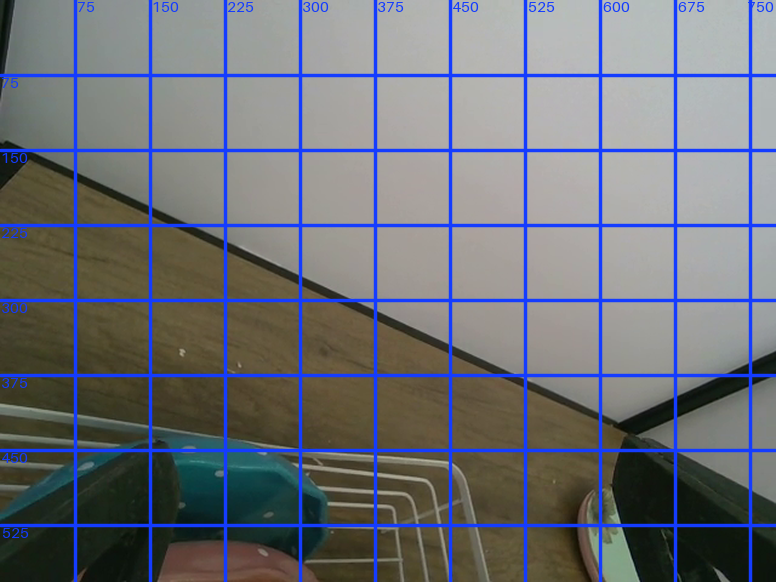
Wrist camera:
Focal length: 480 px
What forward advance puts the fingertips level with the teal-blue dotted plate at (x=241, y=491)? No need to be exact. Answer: 132 millimeters.
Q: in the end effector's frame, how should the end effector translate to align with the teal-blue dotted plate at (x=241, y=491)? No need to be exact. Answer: Left: 90 millimeters; down: 150 millimeters.
